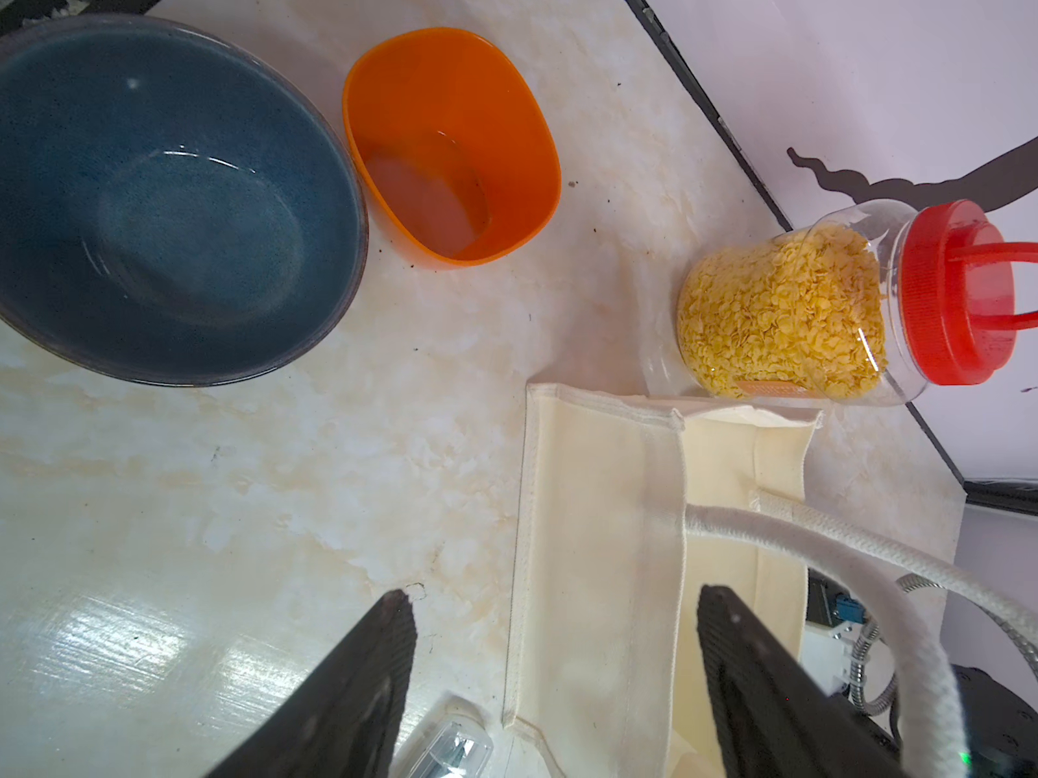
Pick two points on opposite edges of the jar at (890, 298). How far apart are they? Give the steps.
Actual span ≈ 12.9 cm
Opposite edges: (866, 202), (916, 396)
Span in the image = √((916 − 866)² + (396 − 202)²) = 200 px
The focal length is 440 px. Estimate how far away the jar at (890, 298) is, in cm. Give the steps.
Distance = focal length × actual span ÷ span in the image = 440 × 12.9 ÷ 200 = 28.4 cm
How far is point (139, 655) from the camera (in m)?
0.218
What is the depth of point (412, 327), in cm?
28.8
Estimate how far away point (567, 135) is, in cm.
35.3
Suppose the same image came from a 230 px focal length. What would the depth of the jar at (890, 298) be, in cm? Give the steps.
Distance = focal length × actual span ÷ span in the image = 230 × 12.9 ÷ 200 = 14.8 cm
